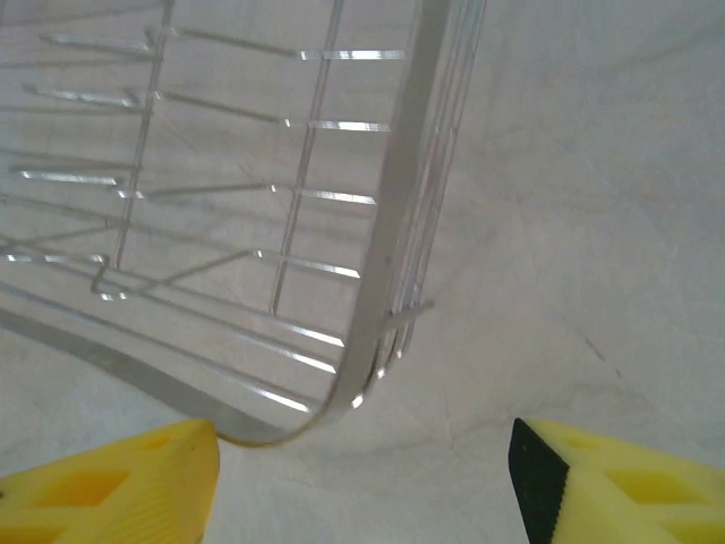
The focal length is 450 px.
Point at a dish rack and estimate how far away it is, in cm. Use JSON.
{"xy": [82, 212], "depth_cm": 30.0}
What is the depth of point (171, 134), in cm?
27.3
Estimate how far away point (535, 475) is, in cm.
8.1
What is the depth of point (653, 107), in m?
0.16
